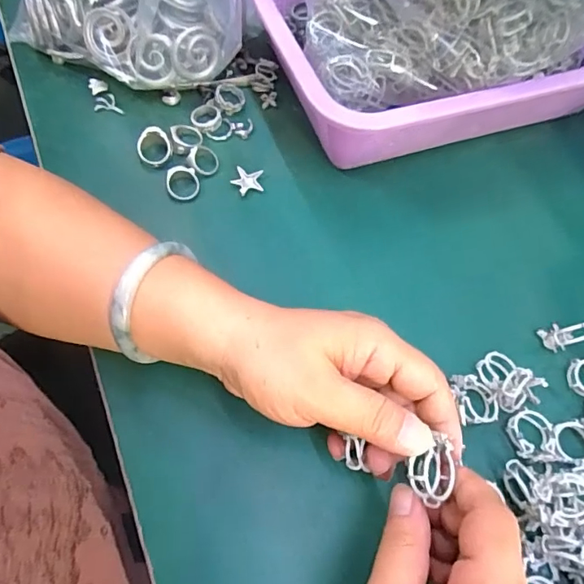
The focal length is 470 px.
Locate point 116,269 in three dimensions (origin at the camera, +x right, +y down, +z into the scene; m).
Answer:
(-0.092, -0.012, 0.248)

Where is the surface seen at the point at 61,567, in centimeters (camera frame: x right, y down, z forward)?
(-9.6, 11.4, 19.7)

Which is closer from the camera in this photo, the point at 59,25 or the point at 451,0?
the point at 451,0

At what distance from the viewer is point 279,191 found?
1.172 feet

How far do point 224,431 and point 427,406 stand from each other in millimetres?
116

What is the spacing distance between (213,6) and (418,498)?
34.6 centimetres

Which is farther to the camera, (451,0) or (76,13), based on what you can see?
(76,13)

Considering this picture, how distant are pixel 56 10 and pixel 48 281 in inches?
8.97

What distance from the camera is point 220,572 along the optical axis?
0.246 metres

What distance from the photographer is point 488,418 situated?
28.7 cm

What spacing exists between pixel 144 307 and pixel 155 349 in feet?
0.083

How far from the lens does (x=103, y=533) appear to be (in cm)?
23.1

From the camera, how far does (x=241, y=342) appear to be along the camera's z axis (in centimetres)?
22.0

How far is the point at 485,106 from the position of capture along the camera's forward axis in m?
0.302

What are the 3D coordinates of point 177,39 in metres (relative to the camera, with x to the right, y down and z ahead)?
(-0.083, -0.183, 0.345)

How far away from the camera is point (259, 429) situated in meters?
0.274

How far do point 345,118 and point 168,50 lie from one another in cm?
15.7

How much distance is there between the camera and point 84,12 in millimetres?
340

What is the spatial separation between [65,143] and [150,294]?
191 millimetres

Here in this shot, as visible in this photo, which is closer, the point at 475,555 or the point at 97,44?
the point at 475,555

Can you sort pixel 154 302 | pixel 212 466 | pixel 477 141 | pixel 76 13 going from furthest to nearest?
pixel 477 141 > pixel 76 13 > pixel 212 466 > pixel 154 302

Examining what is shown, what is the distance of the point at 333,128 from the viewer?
29.3cm

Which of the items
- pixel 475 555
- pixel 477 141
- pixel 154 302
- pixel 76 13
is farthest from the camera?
pixel 477 141
